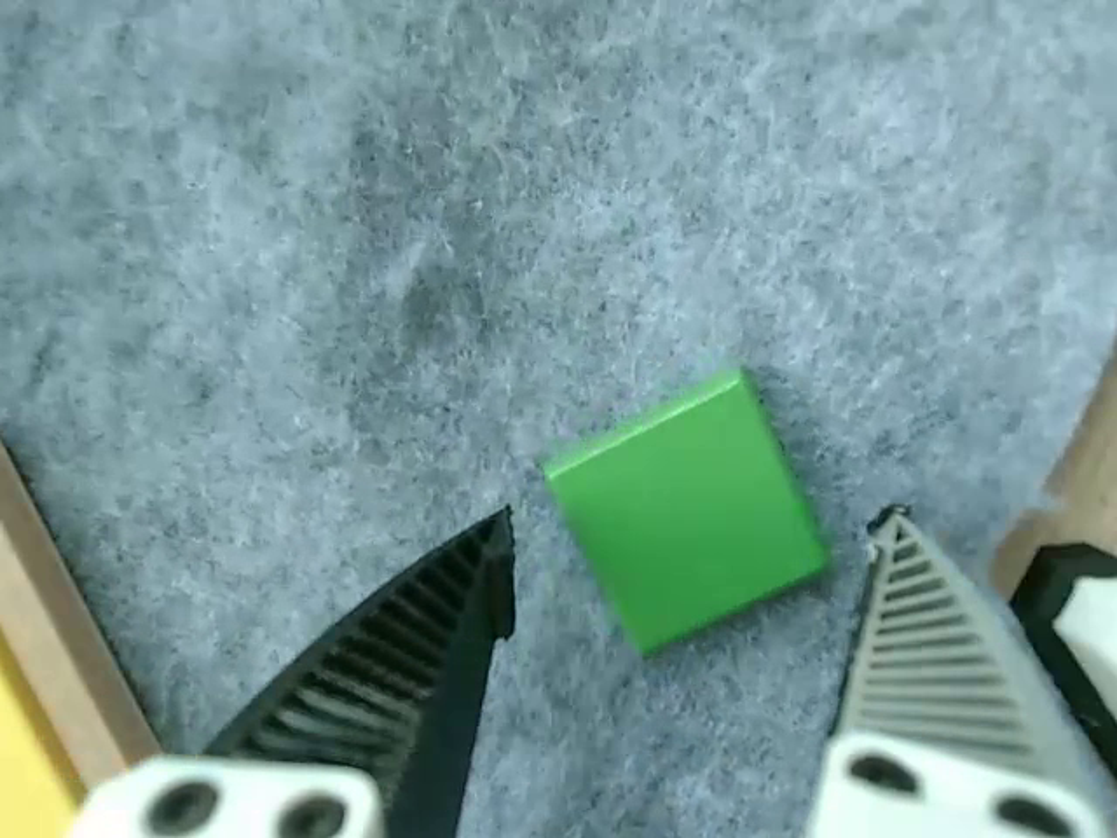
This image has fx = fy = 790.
Quick one: depth of the plain green square?
(A) 8.3 cm (B) 12.6 cm (C) 19.2 cm (D) 5.5 cm
B
What's the grasp width for the plain green square?
(A) 6.9 cm (B) 3.5 cm
B
